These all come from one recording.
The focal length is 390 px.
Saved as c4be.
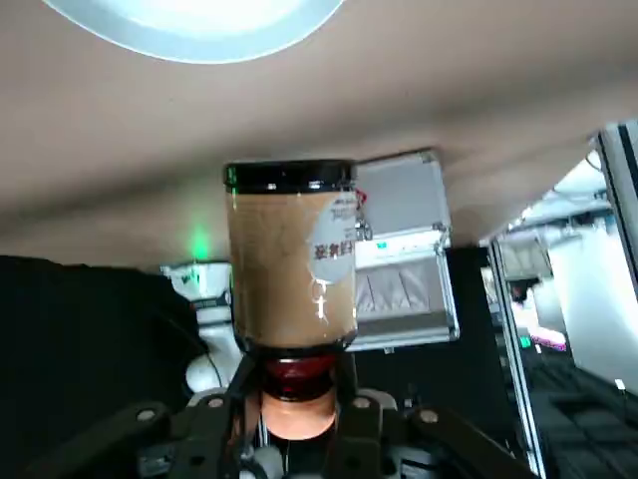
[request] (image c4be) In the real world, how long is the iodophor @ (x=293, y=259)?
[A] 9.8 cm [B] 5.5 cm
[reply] B
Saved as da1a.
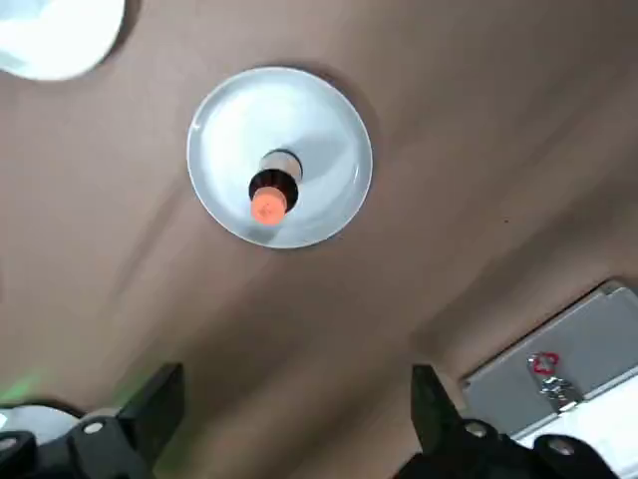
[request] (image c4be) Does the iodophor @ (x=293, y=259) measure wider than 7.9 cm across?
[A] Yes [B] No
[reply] B
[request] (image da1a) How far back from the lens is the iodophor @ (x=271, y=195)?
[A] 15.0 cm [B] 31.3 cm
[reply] B
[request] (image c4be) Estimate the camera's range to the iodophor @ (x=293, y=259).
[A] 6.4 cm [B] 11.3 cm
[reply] B
